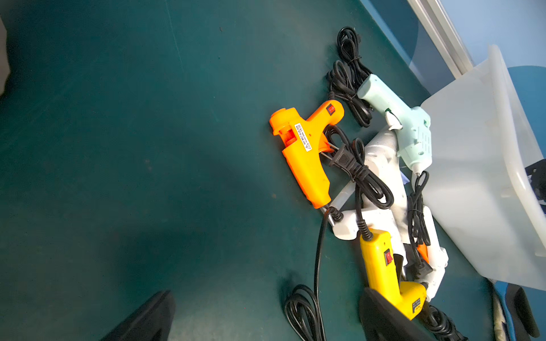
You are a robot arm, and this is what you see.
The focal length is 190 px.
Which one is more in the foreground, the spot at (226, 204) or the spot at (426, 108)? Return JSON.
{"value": "spot at (226, 204)"}

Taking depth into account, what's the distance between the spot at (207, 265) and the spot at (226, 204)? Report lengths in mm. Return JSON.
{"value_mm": 44}

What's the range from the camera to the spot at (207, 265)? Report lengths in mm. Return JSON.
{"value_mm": 139}

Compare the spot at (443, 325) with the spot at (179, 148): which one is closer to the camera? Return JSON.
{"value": "spot at (179, 148)"}

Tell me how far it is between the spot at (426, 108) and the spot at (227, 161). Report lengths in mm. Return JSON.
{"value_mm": 420}

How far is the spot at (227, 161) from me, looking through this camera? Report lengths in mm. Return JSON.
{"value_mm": 162}

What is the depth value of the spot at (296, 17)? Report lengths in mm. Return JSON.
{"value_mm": 247}

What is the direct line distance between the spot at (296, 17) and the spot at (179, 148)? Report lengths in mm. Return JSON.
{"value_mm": 227}

